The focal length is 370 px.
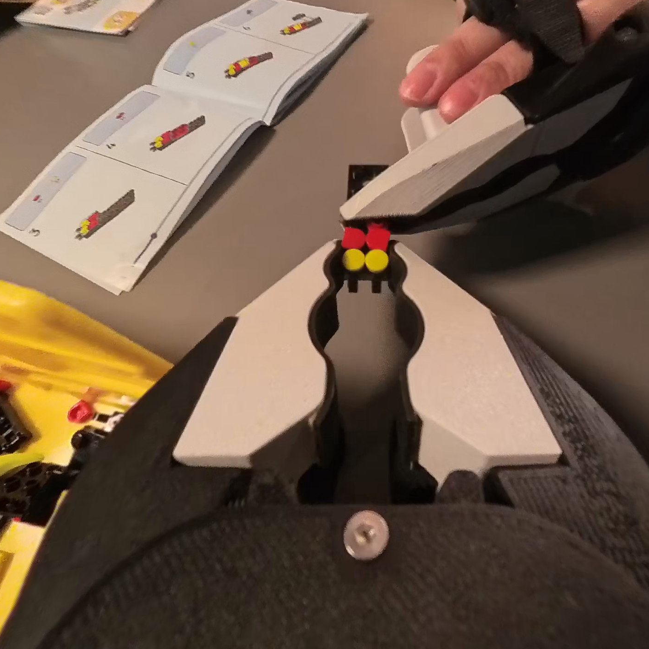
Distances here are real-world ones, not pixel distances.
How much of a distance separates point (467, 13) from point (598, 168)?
0.092m

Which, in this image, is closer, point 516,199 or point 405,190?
point 405,190

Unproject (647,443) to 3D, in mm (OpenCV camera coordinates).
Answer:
(125, 45, 133)

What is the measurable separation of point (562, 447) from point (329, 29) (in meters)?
0.316

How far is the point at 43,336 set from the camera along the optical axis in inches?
3.51

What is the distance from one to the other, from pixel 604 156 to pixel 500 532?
0.166m

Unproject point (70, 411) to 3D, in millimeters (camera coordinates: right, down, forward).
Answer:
(-101, 33, 173)

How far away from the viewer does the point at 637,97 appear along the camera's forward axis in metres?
0.109

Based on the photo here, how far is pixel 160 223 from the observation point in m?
0.206

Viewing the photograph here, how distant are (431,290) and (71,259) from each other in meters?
0.196

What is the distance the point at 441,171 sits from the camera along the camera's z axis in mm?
112

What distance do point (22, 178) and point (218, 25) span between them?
17.3 cm

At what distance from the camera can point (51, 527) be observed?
0.064 metres

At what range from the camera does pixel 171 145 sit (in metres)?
0.224

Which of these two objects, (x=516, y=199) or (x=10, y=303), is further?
(x=516, y=199)

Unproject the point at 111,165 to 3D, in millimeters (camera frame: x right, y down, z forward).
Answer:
(-122, -96, 227)

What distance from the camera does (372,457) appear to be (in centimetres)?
15.1

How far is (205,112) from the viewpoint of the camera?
232 mm

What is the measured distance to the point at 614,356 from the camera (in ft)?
0.479

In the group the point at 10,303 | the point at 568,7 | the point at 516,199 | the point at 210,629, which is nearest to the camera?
the point at 210,629

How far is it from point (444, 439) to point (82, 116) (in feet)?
1.032

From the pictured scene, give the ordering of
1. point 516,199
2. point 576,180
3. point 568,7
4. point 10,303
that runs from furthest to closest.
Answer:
1. point 576,180
2. point 516,199
3. point 568,7
4. point 10,303

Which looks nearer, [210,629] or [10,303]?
[210,629]
